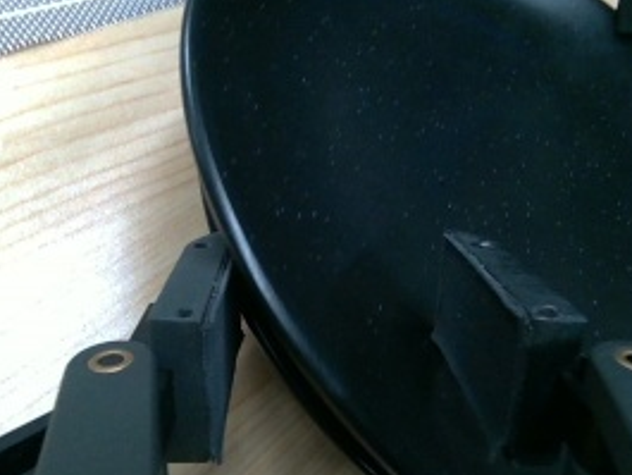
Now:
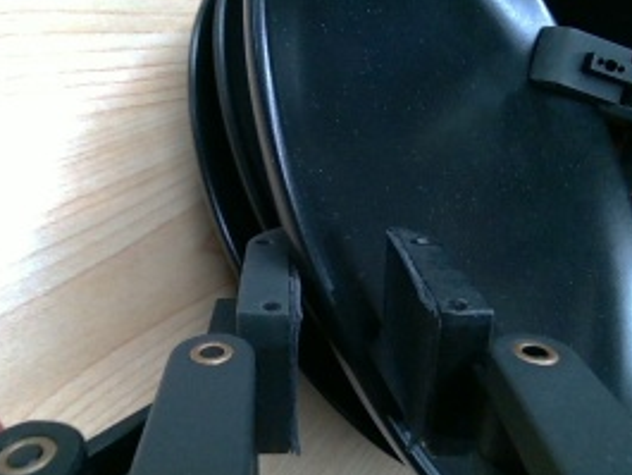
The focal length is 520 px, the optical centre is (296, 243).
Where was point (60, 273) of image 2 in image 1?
hidden
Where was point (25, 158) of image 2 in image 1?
[56, 275]
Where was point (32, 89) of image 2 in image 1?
[59, 202]
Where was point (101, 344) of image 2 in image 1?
hidden
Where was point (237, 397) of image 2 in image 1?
on the gripper
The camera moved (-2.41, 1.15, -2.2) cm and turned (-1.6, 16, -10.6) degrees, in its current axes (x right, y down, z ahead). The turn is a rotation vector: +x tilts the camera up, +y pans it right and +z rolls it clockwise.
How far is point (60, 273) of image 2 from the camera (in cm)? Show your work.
In image 1: hidden, so can't triangulate
Estimated depth: about 12.3 cm
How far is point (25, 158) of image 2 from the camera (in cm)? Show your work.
In image 1: (56, 275)
Lens distortion: small
Corrected for the turn = (56, 275) rotated by (1.6, -16, 10.6) degrees = (-152, 197)
Disparity in x = -152 - 25 = -177 px
Pixels from centre = -152 - 296 = -448 px
Depth = (focal length * move right - pixels from centre * move ahead) / disparity = (520 * (-2.41) - (-448) * (-2.2)) / (-177) = (-1253.2 - 985.6) / (-177) = -2238.8 / (-177) = 12.6 cm
